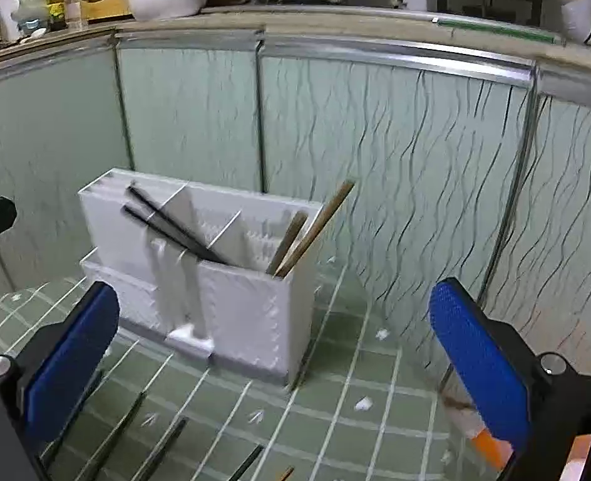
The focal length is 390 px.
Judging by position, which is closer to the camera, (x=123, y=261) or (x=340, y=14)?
(x=123, y=261)

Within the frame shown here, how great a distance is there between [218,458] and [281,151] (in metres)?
0.523

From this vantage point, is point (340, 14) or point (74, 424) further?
point (340, 14)

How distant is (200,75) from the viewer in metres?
0.695

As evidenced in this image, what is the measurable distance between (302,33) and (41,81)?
596 millimetres

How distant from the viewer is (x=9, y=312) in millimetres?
431

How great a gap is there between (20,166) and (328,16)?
72.8 centimetres

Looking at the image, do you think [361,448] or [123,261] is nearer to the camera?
[361,448]

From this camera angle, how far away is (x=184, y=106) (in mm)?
759

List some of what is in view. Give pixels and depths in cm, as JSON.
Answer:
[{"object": "green checked mat", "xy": [370, 406], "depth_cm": 37.1}, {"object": "cabinet doors", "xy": [400, 169], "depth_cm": 57.5}]

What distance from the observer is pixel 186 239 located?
0.296 metres

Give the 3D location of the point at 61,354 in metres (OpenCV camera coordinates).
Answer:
(-0.052, 0.028, 0.074)

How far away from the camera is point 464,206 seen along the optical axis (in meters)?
0.544

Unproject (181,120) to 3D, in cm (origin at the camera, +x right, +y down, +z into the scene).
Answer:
(-24.9, -25.9, 78.6)

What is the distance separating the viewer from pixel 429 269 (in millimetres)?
636

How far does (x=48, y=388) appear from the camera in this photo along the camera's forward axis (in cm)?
6.7

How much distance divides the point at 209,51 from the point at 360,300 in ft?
1.710

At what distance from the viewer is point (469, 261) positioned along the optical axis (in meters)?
0.583
